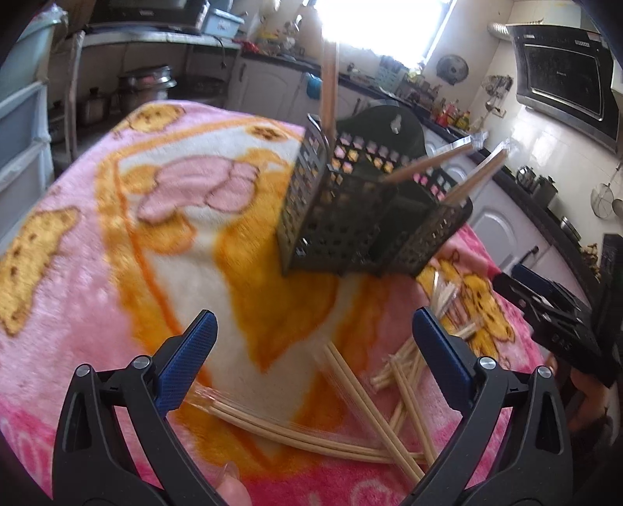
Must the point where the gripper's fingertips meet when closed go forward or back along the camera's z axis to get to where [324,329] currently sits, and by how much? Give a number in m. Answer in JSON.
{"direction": "forward", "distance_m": 0.057}

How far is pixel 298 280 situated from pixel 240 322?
6.9cm

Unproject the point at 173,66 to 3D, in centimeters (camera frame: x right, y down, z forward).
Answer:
(-84.1, -111.7, 96.7)

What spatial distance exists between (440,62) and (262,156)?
2.064m

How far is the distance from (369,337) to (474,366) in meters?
0.138

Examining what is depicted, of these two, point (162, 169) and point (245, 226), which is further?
point (162, 169)

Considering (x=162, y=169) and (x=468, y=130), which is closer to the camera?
(x=162, y=169)

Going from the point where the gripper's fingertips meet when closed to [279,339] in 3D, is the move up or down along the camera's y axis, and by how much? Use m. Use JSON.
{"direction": "down", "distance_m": 0.033}

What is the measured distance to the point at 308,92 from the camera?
1210mm

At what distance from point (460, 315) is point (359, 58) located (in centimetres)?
203.5

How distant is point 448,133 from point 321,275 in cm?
120.9

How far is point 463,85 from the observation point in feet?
4.614

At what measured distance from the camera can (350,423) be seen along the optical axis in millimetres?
134

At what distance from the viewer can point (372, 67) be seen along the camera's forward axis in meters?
1.496

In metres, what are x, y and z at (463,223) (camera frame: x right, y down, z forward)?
(0.163, -0.027, 0.219)

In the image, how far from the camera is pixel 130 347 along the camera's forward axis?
11.8cm

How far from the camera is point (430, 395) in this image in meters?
0.166

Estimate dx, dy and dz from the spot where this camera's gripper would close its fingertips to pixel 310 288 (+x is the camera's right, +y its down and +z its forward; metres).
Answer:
(0.000, 0.001, 0.083)

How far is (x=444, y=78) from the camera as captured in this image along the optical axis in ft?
4.654

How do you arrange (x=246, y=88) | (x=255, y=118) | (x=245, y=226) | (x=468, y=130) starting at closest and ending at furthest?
(x=245, y=226) → (x=255, y=118) → (x=246, y=88) → (x=468, y=130)

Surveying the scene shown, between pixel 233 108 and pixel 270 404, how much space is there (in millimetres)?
1661

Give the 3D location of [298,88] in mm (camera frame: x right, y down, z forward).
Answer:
(-80, -983, 1241)

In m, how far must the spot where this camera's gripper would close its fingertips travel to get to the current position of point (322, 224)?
0.076

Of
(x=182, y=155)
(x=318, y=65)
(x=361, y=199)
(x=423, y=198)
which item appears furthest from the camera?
(x=318, y=65)

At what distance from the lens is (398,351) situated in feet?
0.626

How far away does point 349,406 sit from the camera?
144 millimetres

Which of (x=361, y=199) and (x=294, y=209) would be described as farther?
(x=294, y=209)
